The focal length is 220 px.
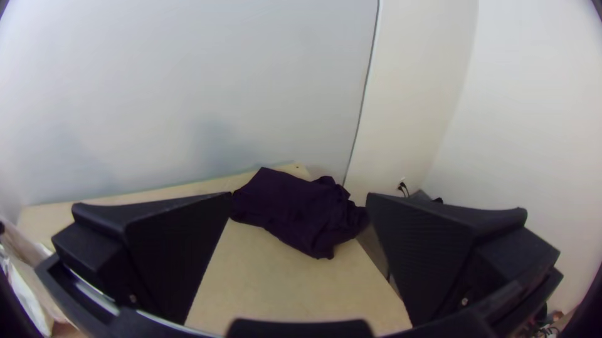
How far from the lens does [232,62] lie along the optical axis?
0.485 meters

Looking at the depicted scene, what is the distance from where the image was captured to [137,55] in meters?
0.355

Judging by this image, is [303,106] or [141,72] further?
[303,106]

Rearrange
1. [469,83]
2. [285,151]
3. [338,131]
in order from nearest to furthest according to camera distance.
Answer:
[285,151], [338,131], [469,83]

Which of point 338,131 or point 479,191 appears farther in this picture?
point 479,191

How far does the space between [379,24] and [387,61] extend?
151 millimetres

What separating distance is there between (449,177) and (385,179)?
646mm

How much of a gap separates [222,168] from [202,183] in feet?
0.320

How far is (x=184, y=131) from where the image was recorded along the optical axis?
0.510m

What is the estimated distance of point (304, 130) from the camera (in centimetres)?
70.5

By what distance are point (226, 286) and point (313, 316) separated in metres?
0.171

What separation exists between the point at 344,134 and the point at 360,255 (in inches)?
19.12

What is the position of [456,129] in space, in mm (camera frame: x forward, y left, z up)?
(1220, -1078, 100)

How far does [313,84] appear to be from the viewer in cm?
63.0

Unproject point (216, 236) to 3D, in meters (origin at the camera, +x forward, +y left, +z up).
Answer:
(0.084, 0.038, -0.041)

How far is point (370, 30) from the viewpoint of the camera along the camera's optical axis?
610 millimetres

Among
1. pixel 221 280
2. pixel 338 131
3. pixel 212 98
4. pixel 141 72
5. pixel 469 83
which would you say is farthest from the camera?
pixel 469 83

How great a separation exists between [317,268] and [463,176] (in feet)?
4.611

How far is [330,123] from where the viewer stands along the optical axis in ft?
2.445

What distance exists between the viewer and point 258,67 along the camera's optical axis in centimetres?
52.3

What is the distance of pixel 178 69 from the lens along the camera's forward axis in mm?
426

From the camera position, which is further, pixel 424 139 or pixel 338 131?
pixel 424 139

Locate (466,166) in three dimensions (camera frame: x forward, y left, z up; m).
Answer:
(1.183, -1.156, -0.159)
